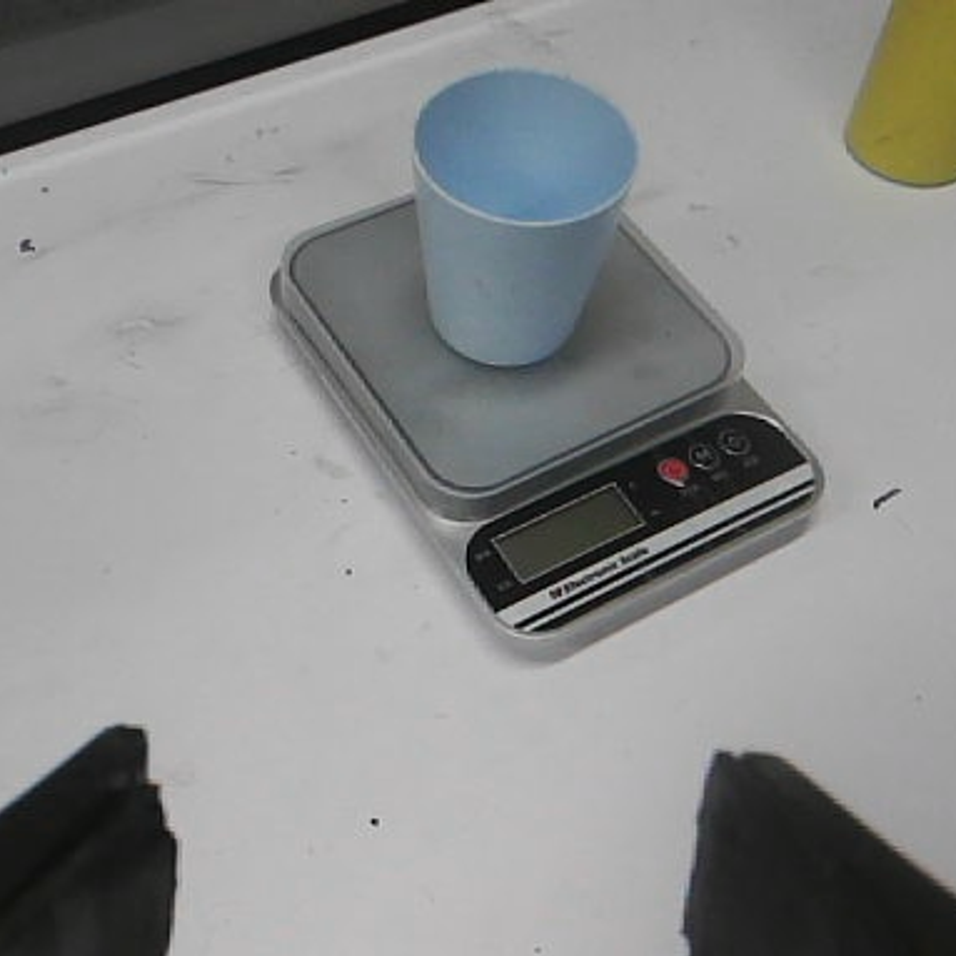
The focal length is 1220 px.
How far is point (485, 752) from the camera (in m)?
0.414
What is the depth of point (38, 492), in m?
0.462
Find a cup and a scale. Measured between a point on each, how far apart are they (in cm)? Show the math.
Cup: at (522, 151), depth ≈ 43.3 cm
Scale: at (595, 480), depth ≈ 45.4 cm
Difference in the image plane ≈ 11.8 cm
Depth difference = 45.4 − 43.3 = 2.1 cm
Straight-line distance = √(difference in the image plane² + depth difference²) = √(11.8² + 2.1²) = 12.0 cm
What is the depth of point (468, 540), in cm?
43.8
